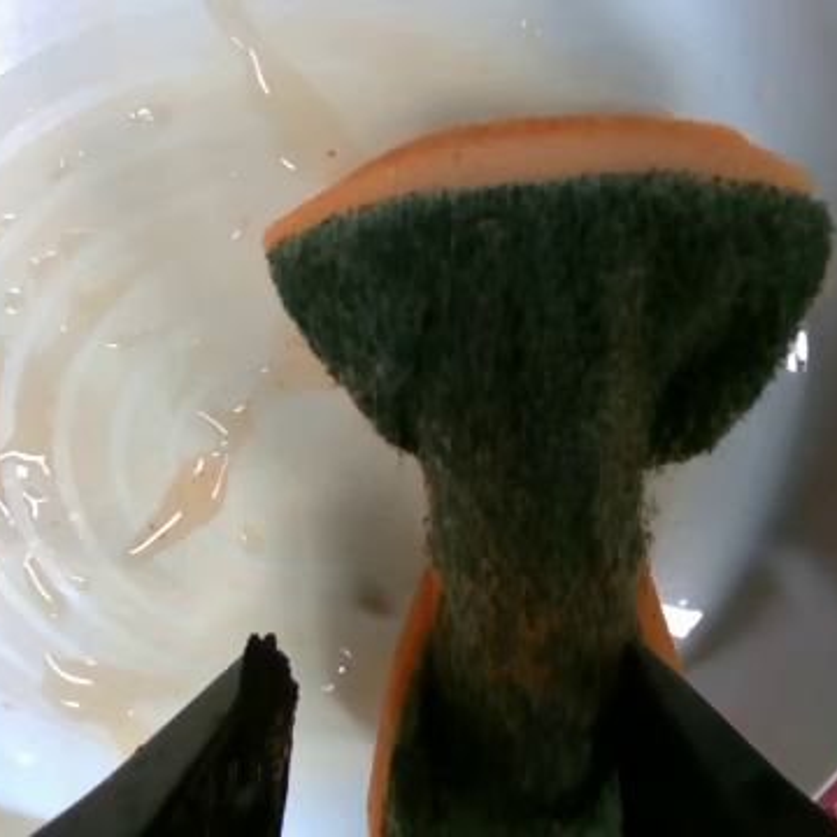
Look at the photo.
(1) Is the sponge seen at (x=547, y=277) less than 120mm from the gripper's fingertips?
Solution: Yes.
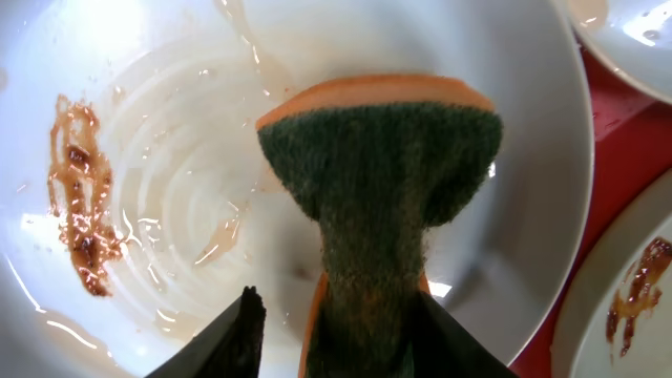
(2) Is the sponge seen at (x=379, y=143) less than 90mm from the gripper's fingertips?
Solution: Yes.
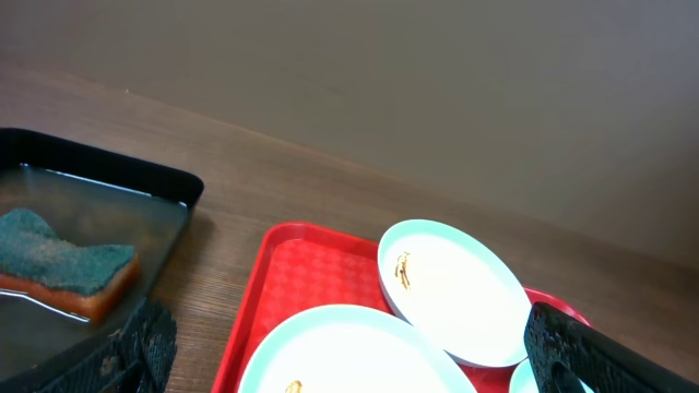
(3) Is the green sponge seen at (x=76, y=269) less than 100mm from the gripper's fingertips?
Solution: No.
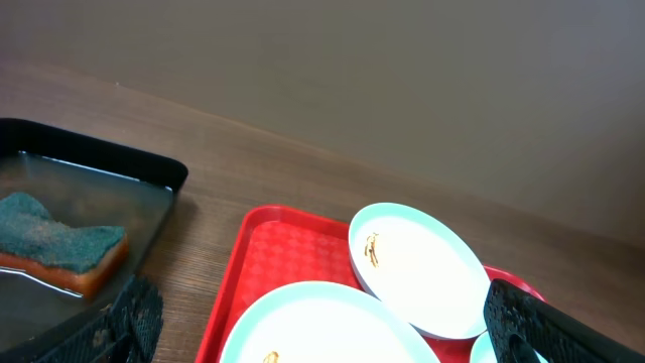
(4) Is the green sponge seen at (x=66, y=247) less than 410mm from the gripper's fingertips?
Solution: Yes.
